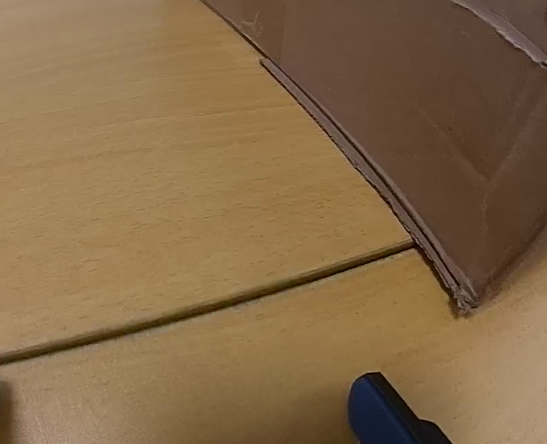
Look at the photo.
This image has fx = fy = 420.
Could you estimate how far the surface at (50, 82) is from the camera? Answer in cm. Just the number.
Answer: 20.7
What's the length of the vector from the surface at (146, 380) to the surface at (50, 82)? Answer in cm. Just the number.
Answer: 17.9
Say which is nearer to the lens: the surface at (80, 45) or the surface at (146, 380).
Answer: surface at (146, 380)
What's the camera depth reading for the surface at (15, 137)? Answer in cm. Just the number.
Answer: 17.6
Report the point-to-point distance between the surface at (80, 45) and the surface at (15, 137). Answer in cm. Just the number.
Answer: 9.5
